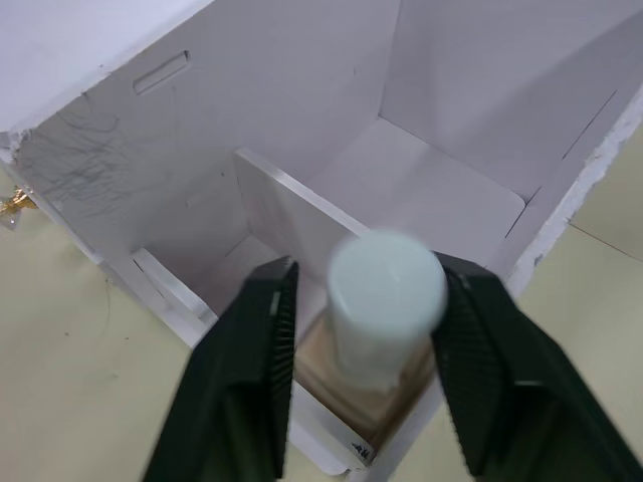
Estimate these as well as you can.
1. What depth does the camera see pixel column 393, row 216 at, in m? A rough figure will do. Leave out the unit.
0.22
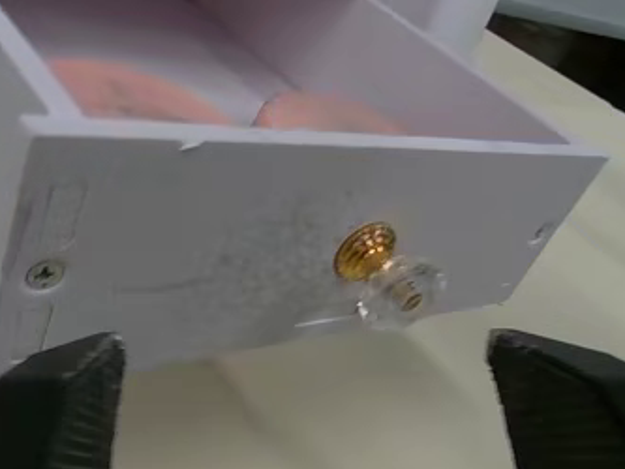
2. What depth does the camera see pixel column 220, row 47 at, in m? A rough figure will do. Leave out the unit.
0.28
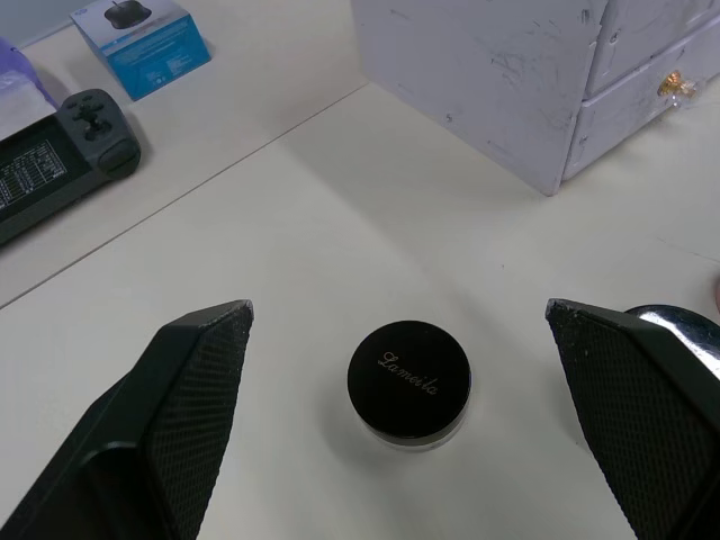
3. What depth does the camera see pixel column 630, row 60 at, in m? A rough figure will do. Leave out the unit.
0.22
